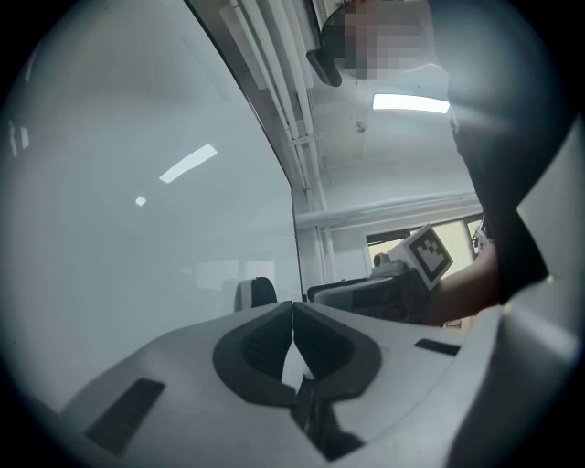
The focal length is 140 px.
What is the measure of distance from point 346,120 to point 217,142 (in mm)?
2390

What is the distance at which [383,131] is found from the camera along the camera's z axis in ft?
5.882

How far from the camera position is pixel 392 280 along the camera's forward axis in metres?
0.135

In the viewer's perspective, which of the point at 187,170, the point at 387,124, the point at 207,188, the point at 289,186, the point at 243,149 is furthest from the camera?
the point at 387,124

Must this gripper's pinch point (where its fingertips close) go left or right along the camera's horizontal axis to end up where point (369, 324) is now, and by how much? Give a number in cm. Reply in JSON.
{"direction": "right", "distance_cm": 3.4}

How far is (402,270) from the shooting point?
0.144 meters

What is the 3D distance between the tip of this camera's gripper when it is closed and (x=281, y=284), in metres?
0.269

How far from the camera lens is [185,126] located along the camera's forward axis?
0.116 m

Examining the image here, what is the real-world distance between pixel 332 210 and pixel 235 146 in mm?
1779

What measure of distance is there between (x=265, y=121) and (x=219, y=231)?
1929 millimetres

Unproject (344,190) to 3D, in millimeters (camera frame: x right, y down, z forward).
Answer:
(922, -757, 2279)

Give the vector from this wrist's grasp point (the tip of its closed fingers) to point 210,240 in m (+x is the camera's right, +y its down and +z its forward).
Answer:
(-0.105, -0.045, 0.041)

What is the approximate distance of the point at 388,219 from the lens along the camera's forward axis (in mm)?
2155

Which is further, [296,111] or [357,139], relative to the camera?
[357,139]

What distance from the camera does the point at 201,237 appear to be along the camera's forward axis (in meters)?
0.138

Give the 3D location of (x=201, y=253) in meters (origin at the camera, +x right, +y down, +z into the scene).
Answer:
(-0.098, 0.022, 0.134)

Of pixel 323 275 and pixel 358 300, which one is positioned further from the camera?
pixel 323 275

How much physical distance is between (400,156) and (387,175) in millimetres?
674

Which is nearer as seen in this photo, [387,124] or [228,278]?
[228,278]

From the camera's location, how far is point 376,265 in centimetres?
20.5

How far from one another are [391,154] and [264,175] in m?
3.164

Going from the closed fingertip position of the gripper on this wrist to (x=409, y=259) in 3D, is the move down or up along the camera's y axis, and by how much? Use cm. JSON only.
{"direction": "up", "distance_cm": 2.2}

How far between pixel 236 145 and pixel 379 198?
2.539 metres

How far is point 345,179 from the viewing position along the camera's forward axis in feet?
7.707

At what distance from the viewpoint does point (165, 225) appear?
0.097 meters

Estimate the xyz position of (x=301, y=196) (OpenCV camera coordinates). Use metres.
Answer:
(0.174, -0.689, 2.472)

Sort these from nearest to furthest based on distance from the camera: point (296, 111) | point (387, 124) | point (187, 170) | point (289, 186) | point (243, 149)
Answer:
point (187, 170), point (243, 149), point (289, 186), point (296, 111), point (387, 124)
